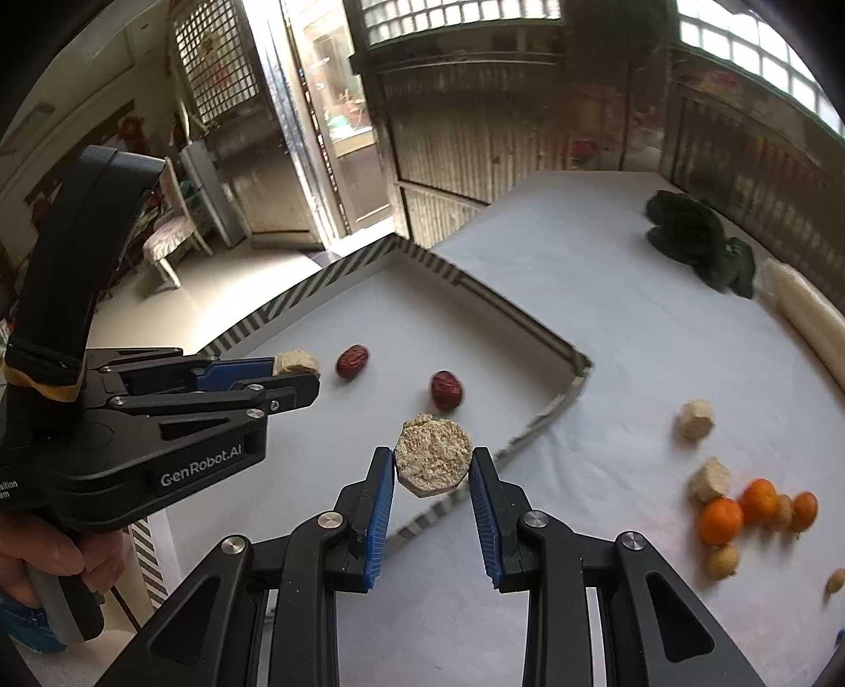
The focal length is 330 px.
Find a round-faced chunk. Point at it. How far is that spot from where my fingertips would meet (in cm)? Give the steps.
Where the fingertips would meet: pixel (428, 464), depth: about 12.9 cm
Round-faced chunk: pixel (433, 461), depth: about 11.3 cm
Forward = object depth - fingertip depth = 11.3 - 12.9 = -1.6 cm
Right of the fingertips: about 0.2 cm
Down from the fingertips: about -0.6 cm
Straight-line distance = sqrt(forward^2 + right^2 + down^2) = sqrt((-1.6)^2 + 0.2^2 + (-0.6)^2) = 1.7 cm
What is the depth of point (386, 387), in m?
0.23
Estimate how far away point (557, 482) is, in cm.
17.6
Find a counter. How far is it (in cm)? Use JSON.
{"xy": [607, 327], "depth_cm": 23.7}
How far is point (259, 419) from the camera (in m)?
0.10
